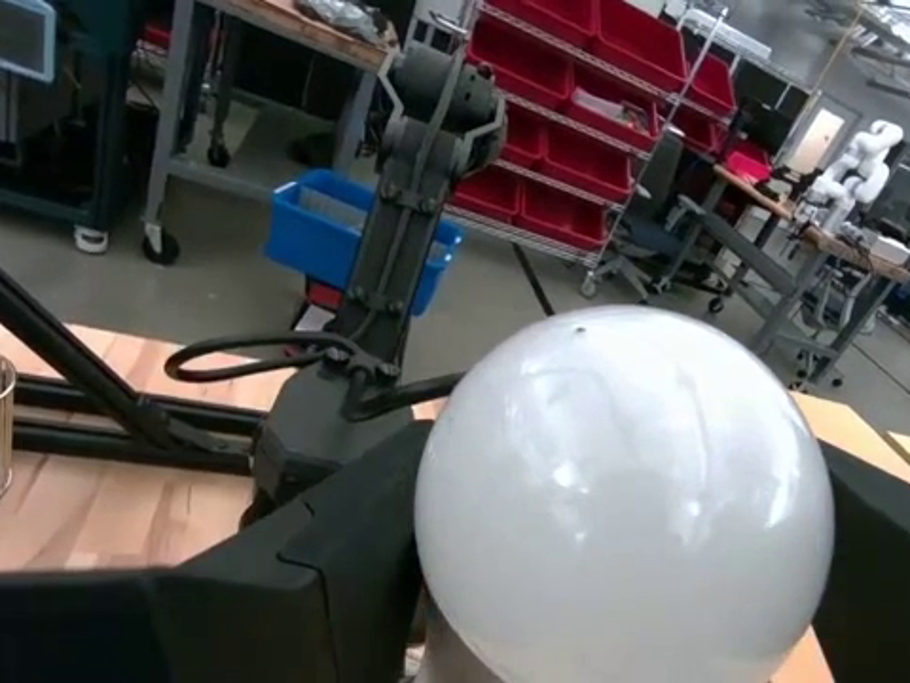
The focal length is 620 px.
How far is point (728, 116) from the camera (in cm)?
374.8
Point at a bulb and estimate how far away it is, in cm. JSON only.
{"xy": [618, 568], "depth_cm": 7.0}
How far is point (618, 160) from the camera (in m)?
3.459
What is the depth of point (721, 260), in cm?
403.2
